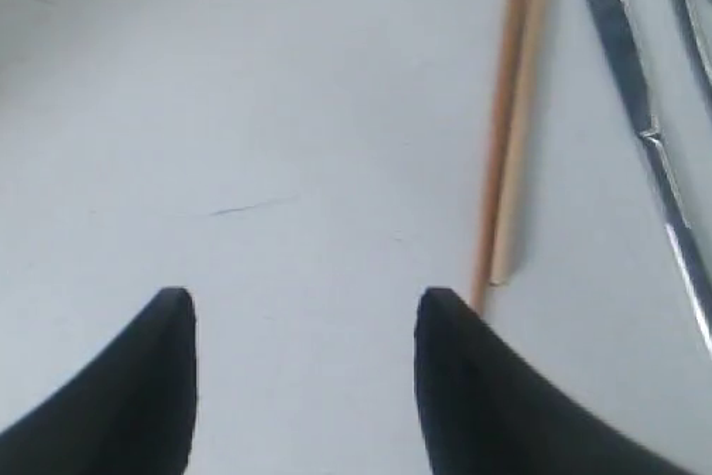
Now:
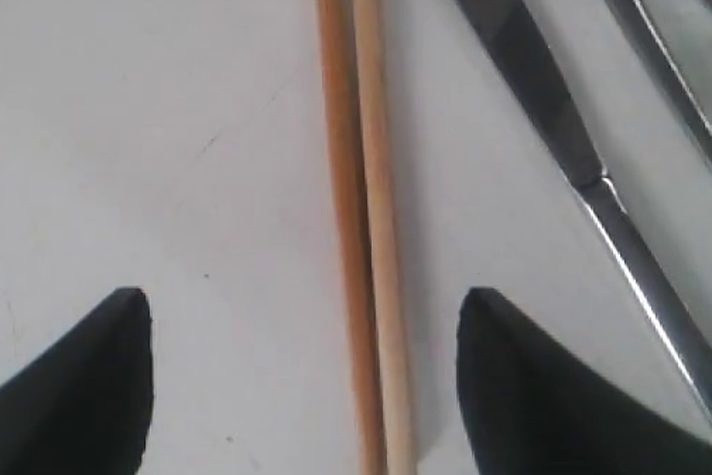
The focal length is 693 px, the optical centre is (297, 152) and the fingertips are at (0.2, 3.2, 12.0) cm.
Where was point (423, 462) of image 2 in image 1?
[513, 273]
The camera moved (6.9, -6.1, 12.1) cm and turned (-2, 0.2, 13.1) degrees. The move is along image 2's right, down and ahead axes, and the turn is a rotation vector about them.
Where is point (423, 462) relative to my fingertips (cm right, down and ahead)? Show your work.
In image 1: (513, 273)
Lens distortion: small
With the camera's turn undone = (513, 273) rotated by (2, -0.2, -13.1) degrees = (528, 197)
Parallax in y = 197 - 462 = -265 px
Pixels from centre = 197 - 152 = 45 px
Depth = (focal length * move down - pixels from centre * move ahead) / parallax = (693 * (-6.1) - 45 * 12.1) / (-265) = (-4227.3 - 544.5) / (-265) = -4771.8 / (-265) = 18.0 cm
Right of the camera = (x - centre x) * depth / focal length = (423 - 297) * 18.0 / 693 = 3.3 cm
Down from the camera = (y - centre y) * depth / focal length = (462 - 152) * 18.0 / 693 = 8.1 cm
From the fingertips = (right, down, depth) - fingertips = (3.3, 8.1, 18.0) - (0.2, 3.2, 12.0) = (3.1, 4.9, 6.0) cm
Would closing now pinch that exact spot? no
